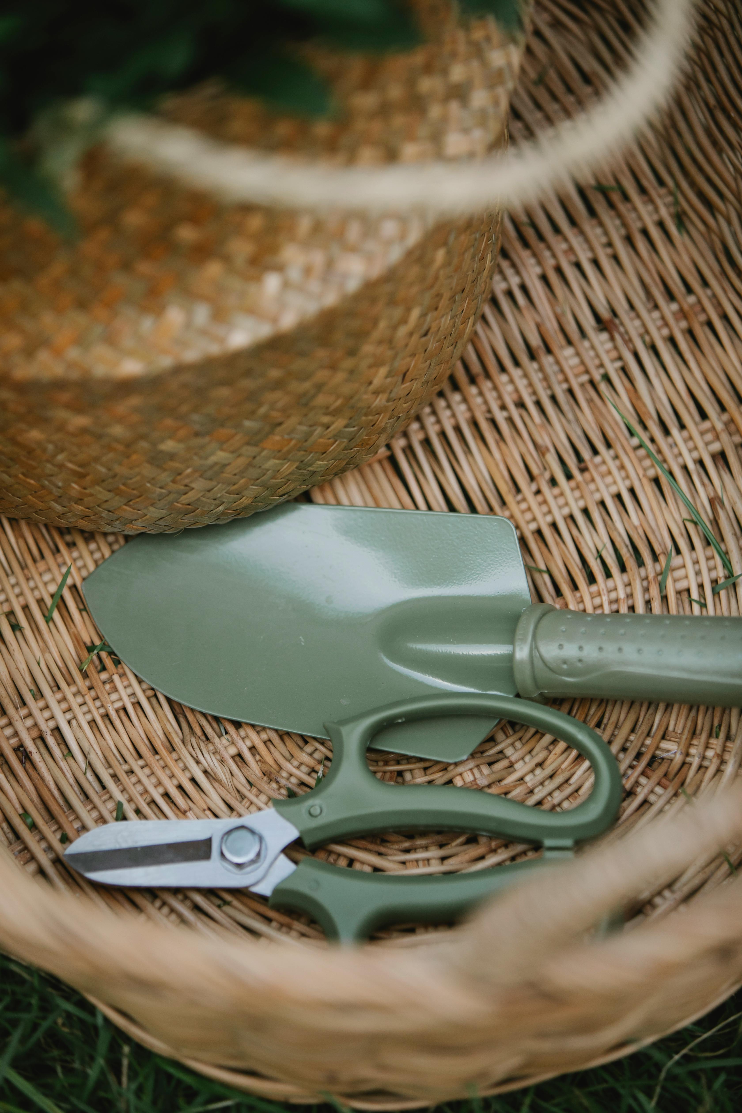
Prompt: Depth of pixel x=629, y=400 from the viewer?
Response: The depth at pixel x=629, y=400 is 43.6 cm.

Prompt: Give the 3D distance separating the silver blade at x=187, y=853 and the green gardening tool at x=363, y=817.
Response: Measured point to point, the silver blade at x=187, y=853 and the green gardening tool at x=363, y=817 are 5.4 cm apart.

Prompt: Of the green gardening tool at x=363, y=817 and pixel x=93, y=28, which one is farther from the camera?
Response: Of pixel x=93, y=28 and the green gardening tool at x=363, y=817, the one sitting further away is the green gardening tool at x=363, y=817.

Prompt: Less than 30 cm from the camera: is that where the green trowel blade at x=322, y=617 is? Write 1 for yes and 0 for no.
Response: 0

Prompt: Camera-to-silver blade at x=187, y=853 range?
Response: The picture puts the silver blade at x=187, y=853 at a depth of 36.0 cm.

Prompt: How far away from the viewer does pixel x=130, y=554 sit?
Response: Pixel x=130, y=554 sits 41.4 cm from the camera.

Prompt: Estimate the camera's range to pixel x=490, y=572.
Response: The distance between the lens and pixel x=490, y=572 is 41.0 cm.

